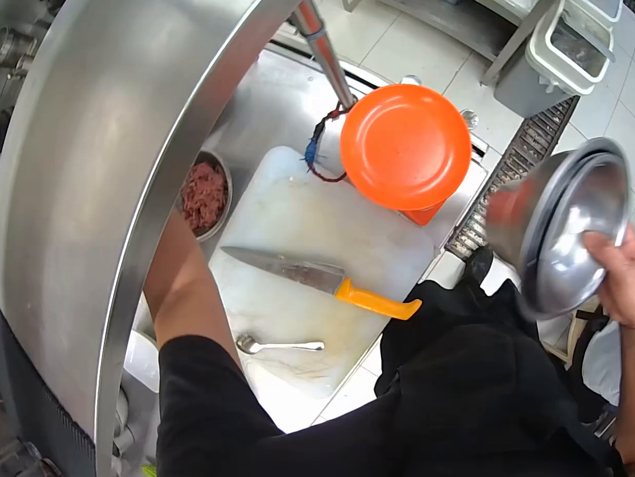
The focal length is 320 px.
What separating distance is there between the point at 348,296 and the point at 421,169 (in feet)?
0.83

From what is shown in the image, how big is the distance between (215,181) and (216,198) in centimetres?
3.1

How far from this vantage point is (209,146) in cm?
59.8

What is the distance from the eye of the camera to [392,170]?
1.180ft

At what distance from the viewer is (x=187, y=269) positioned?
37.5 cm

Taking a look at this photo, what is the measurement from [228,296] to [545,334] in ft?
4.62

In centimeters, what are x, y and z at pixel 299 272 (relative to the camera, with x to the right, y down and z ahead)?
(-3.2, 5.9, 55.6)

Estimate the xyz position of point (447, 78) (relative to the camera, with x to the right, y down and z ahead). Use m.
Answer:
(0.576, -0.754, 1.252)

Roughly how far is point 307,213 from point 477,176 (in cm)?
30.8

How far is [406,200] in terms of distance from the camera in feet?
1.21

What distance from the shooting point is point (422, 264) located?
515mm

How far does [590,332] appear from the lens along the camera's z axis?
72.7 centimetres

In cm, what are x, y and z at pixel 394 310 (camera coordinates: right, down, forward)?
(12.9, 12.0, 51.1)

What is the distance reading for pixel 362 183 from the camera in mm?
382

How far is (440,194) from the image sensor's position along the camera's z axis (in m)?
0.37

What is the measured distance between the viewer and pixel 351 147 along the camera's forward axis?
38.0 cm

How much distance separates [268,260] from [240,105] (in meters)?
0.31
